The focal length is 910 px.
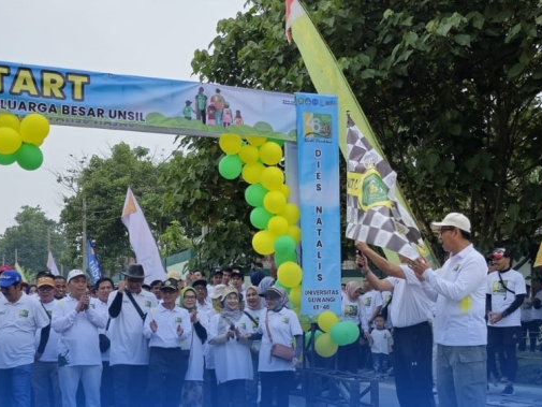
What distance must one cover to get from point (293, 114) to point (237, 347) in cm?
269

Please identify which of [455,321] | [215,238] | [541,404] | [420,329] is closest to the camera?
[455,321]

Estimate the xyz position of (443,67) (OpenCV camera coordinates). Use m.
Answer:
(2.56, -2.02, 13.35)

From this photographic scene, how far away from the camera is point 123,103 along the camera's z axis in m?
9.21

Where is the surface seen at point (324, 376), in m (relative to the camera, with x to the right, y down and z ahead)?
(0.63, 2.04, 10.70)

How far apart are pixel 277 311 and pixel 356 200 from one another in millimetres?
2635

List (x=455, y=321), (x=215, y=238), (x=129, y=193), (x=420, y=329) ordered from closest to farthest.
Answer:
(x=455, y=321) < (x=420, y=329) < (x=129, y=193) < (x=215, y=238)

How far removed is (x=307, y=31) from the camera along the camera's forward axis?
10.4 metres

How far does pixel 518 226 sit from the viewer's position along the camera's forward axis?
12.7m

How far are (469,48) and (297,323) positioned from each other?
4.97 m

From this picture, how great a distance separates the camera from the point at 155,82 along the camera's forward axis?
9.38 meters

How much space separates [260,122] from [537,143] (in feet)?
18.0

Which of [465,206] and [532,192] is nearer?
[532,192]

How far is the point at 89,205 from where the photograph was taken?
135ft

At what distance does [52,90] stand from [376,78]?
502cm

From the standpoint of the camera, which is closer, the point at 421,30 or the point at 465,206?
the point at 421,30

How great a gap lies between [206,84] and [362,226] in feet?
9.59

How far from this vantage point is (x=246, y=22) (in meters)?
15.6

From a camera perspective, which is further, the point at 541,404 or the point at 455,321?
the point at 541,404

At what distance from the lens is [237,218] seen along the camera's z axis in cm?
1535

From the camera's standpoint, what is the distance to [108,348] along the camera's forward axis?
1049 cm

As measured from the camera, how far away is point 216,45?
15808 millimetres

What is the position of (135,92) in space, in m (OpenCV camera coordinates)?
(-1.37, -1.12, 9.27)
